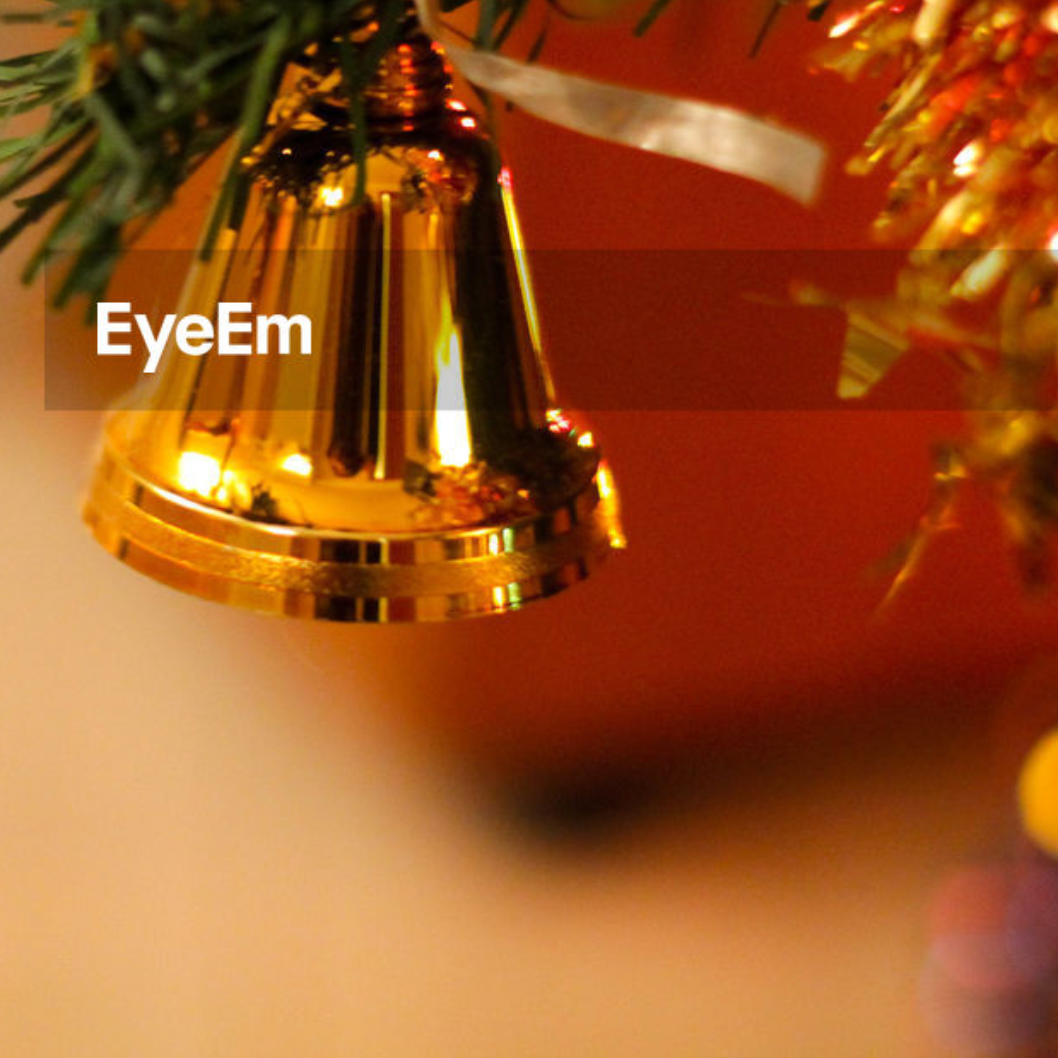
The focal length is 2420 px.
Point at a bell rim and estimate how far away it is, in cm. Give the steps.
Position in the image: (347, 558)
Endpoints: (84, 522), (614, 549)
Size in the image = sqrt((614 - 84)^2 + (549 - 522)^2) = 531 px
Actual size: about 4.3 cm
Distance = focal length * actual size / size in the image = 2420 * 4.3 / 531 = 19.6 cm
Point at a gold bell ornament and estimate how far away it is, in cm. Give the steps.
Position in the image: (359, 385)
Endpoints: (334, 616), (404, 43)
Size in the image = sqrt((404 - 334)^2 + (616 - 43)^2) = 577 px
Actual size: about 4.8 cm
Distance = focal length * actual size / size in the image = 2420 * 4.8 / 577 = 20.1 cm
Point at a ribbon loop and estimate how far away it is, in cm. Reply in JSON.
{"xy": [506, 74], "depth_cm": 16.9}
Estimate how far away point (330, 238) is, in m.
0.201
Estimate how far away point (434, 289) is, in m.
0.204
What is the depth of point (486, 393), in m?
0.206
